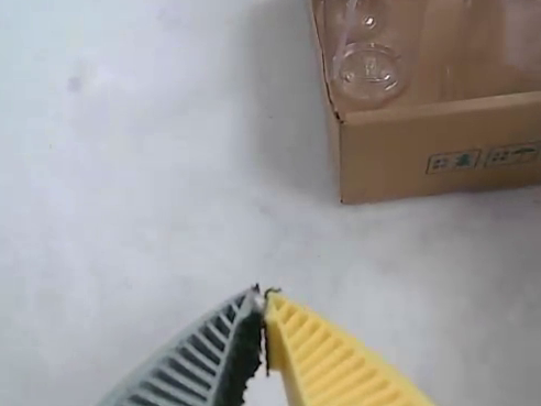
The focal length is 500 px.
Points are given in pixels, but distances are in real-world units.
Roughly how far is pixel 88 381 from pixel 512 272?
19.2cm

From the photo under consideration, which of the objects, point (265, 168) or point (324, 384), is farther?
point (265, 168)

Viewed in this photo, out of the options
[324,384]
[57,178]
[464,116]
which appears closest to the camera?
[324,384]

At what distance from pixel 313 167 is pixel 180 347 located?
16.1 cm

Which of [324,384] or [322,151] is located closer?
[324,384]

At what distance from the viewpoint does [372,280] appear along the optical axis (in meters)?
0.225

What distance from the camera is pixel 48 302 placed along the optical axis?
0.789 ft

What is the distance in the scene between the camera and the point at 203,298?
227mm

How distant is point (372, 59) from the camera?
293 millimetres

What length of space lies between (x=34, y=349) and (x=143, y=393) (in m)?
0.160

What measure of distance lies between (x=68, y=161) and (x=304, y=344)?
0.213 meters

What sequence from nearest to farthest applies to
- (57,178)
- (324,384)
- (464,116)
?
(324,384), (464,116), (57,178)

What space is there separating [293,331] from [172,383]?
1.31 inches

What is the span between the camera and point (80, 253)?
25.1 cm

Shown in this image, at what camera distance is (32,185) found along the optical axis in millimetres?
278

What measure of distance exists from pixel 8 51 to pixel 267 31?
0.568ft

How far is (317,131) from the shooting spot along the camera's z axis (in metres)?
0.269

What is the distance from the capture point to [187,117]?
28.6 centimetres

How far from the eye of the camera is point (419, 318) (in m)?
0.214

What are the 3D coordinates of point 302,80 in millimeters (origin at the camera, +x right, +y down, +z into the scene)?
(19, -71, 288)

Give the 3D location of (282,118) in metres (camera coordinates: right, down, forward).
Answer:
(0.006, -0.047, 0.276)

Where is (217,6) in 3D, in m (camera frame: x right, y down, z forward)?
(-0.035, -0.129, 0.330)
